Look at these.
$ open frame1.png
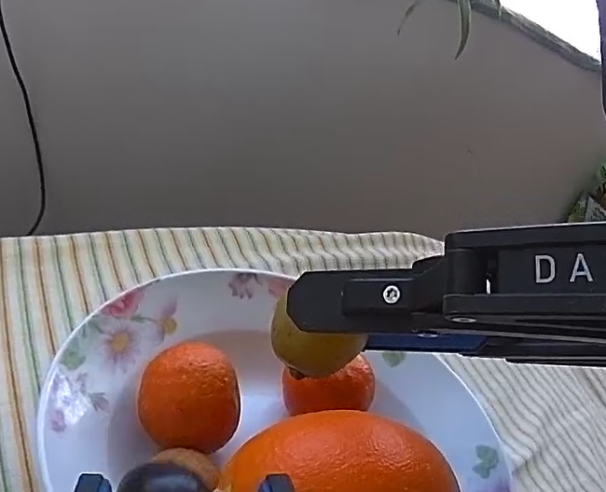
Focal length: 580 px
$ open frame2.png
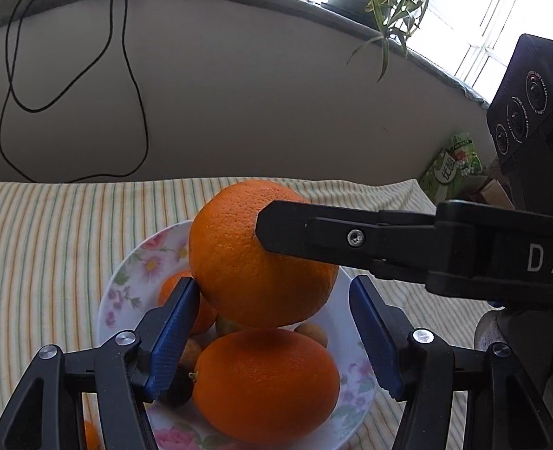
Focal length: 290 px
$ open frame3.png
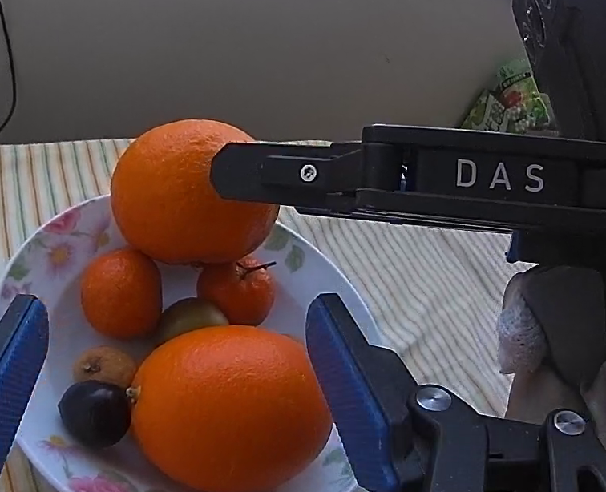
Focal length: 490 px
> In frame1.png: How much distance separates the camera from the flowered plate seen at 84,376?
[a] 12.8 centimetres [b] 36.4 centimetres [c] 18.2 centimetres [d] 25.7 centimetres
c
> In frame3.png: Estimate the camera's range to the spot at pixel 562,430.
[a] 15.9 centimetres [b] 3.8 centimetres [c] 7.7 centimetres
c
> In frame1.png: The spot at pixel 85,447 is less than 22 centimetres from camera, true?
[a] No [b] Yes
b
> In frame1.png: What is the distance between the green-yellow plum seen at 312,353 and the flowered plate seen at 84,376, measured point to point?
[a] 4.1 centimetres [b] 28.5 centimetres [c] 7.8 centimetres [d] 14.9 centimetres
c
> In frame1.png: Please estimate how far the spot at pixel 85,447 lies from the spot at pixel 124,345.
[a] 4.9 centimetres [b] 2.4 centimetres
a
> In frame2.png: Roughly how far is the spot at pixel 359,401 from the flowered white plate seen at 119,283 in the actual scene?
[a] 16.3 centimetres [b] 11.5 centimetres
a
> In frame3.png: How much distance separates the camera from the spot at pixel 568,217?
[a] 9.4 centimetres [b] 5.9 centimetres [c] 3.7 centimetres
a
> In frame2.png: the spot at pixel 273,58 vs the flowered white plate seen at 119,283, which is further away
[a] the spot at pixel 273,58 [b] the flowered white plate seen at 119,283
a
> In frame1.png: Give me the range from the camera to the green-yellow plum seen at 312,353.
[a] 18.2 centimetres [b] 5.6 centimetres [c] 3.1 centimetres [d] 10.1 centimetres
a
